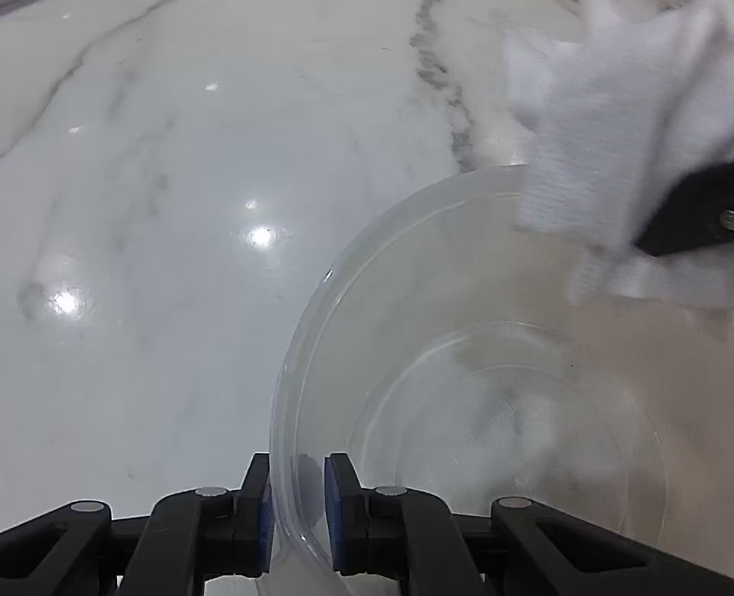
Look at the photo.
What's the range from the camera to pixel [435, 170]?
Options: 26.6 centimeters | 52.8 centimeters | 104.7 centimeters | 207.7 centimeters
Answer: 26.6 centimeters
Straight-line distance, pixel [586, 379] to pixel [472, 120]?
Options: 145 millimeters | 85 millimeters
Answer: 145 millimeters
